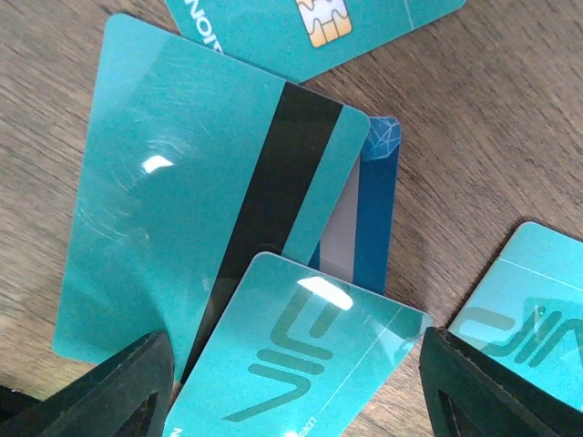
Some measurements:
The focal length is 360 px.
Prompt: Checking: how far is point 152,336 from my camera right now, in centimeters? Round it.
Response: 9cm.

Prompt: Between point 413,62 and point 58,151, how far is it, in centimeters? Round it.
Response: 7cm.

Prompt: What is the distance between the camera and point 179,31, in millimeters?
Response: 65mm.

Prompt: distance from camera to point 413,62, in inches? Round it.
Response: 3in.

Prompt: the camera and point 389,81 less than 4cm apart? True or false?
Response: False.

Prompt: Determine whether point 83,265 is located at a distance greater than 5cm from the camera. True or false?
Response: True.

